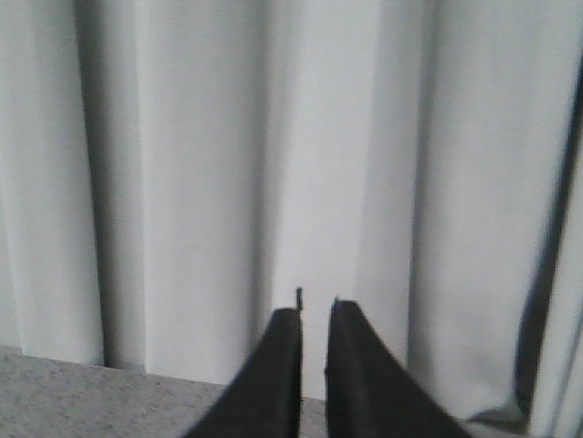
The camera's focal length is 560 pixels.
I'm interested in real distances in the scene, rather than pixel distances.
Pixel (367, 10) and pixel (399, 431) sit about 34.1 centimetres from each other.
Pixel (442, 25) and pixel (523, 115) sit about 9.2 centimetres from each other.
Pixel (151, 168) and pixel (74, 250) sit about 11.1 centimetres from each other.
